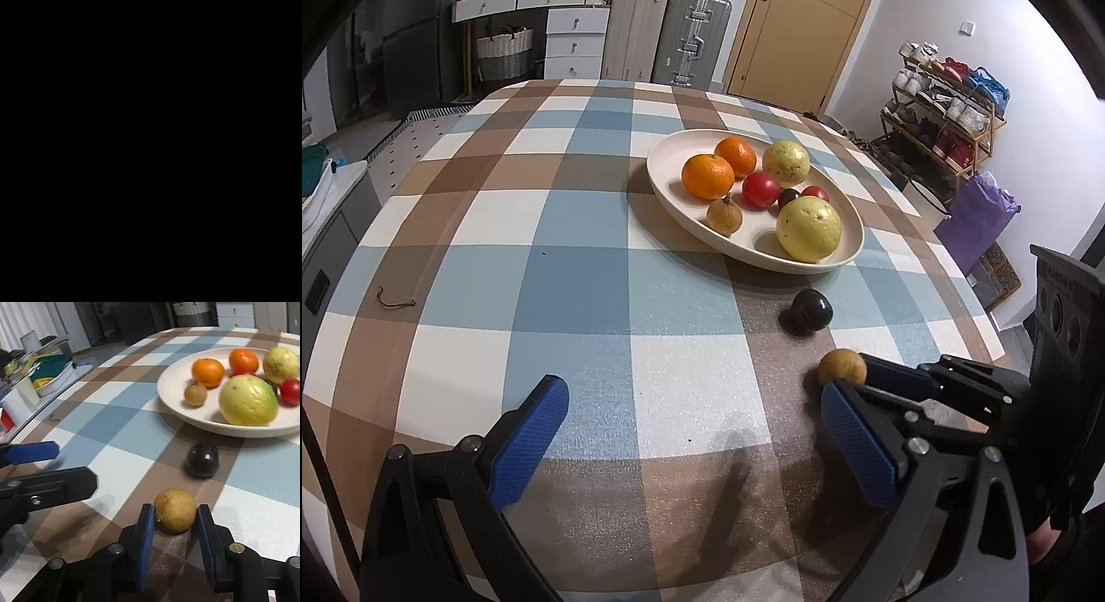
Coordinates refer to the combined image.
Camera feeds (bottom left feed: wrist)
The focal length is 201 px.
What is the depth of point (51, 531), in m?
0.15
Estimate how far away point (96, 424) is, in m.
0.25
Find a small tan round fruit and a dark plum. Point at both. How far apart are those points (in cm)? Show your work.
Small tan round fruit: pixel (175, 511), depth: about 11.8 cm
Dark plum: pixel (202, 460), depth: about 15.0 cm
Difference across the image: about 3.7 cm
Depth difference = 15.0 - 11.8 = 3.2 cm
Straight-line distance = sqrt(difference across the image^2 + depth difference^2) = sqrt(3.7^2 + 3.2^2) = 4.9 cm
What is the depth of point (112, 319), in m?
2.59
